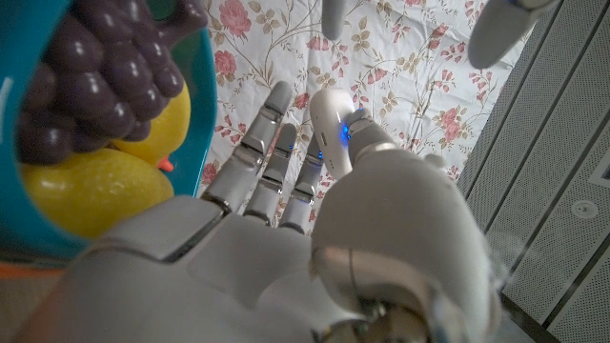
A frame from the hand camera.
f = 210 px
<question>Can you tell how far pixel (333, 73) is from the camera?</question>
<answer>It's about 551 millimeters away.</answer>
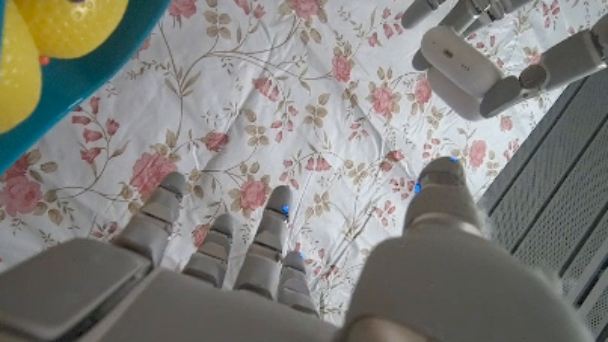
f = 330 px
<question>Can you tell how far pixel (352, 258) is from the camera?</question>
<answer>It's about 780 millimeters away.</answer>
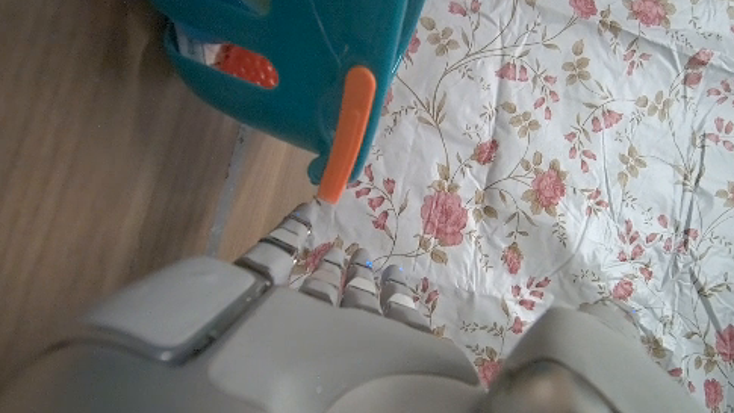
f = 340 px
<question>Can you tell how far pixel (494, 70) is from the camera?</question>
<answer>It's about 550 millimeters away.</answer>
